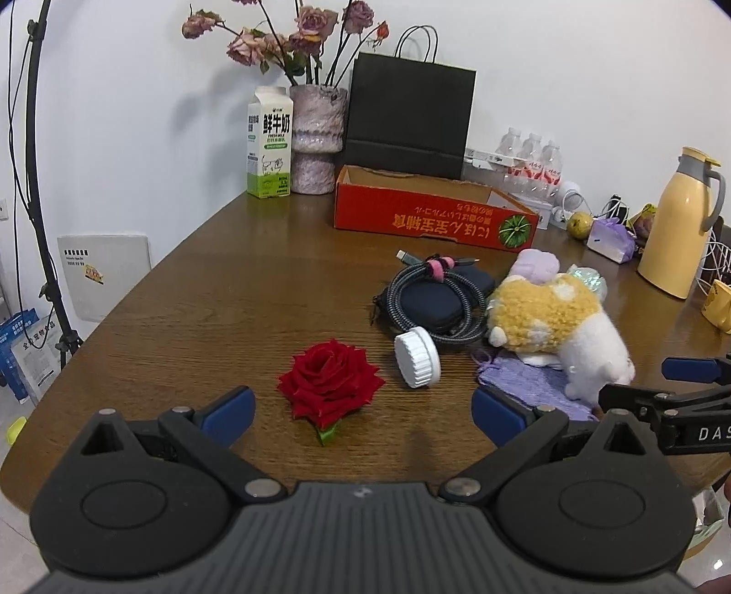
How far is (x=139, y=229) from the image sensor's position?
813mm

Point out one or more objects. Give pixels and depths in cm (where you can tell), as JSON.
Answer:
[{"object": "yellow thermos", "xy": [676, 224]}, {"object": "white cap", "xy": [418, 351], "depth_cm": 20.8}, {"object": "milk carton", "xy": [270, 144], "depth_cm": 59.1}, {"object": "dark case", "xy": [437, 295], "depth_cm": 29.1}, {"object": "black paper bag", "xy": [409, 121], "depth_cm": 62.0}, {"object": "red fabric rose", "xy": [330, 384], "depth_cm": 18.3}]

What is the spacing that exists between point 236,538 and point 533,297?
0.804 feet

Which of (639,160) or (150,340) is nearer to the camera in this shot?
(150,340)

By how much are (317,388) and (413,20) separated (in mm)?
825

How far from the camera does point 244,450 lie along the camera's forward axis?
0.167 m

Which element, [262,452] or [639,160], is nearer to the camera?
[262,452]

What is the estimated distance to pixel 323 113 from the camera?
59.6 centimetres

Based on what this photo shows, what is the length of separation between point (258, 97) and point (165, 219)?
1.522ft

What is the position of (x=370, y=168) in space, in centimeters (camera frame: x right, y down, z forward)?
(1.4, -28.1, 66.6)

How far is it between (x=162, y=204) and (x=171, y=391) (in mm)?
799

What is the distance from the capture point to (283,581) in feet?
0.117

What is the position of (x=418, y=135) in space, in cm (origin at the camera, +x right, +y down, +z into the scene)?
(11.2, -34.7, 63.2)

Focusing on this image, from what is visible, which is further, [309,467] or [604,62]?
[604,62]

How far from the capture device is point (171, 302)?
0.927 feet

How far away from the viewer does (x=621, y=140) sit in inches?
27.57

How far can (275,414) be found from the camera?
0.192m

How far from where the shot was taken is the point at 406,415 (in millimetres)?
204
